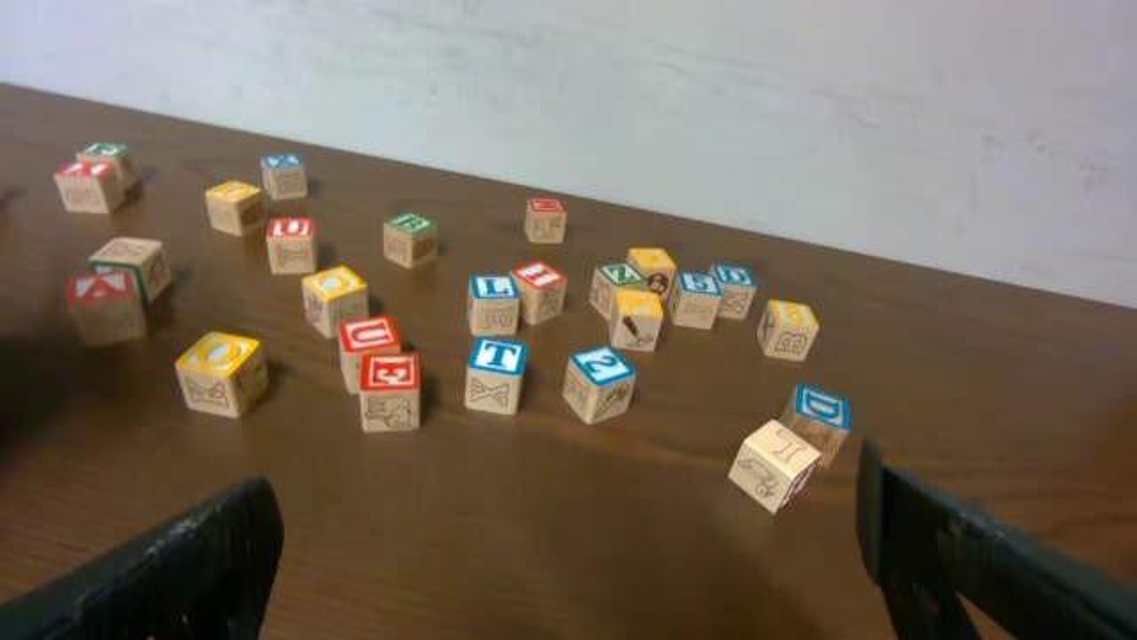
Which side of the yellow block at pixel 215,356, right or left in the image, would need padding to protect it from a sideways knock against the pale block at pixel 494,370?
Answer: right
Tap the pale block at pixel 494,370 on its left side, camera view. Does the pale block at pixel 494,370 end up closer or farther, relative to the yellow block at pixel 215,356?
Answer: farther
